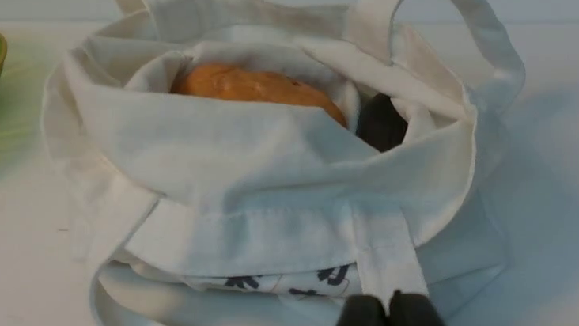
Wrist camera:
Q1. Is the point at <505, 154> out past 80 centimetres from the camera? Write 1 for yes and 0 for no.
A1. 0

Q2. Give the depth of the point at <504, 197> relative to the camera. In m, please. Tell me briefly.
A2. The distance between the lens and the point at <504, 197> is 0.406 metres.

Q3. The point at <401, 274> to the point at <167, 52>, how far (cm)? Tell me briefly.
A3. The real-world distance between the point at <401, 274> and the point at <167, 52> is approximately 19.5 centimetres.

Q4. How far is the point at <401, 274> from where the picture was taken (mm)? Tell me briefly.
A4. The distance between the lens and the point at <401, 274> is 290 millimetres.

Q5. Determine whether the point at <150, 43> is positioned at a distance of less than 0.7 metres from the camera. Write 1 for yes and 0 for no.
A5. 1

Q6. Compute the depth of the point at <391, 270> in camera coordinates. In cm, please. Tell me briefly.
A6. In this image, the depth of the point at <391, 270> is roughly 28.9 centimetres.

